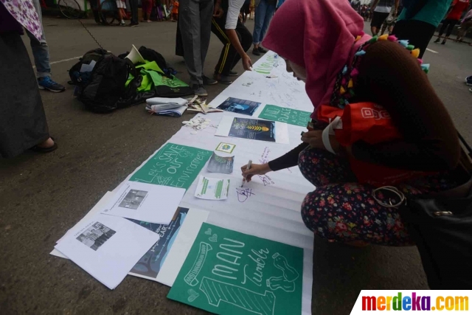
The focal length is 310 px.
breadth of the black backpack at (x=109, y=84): 0.36m.
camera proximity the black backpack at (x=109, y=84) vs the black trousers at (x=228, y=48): The black backpack.
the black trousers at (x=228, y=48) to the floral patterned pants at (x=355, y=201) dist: 2.29m.
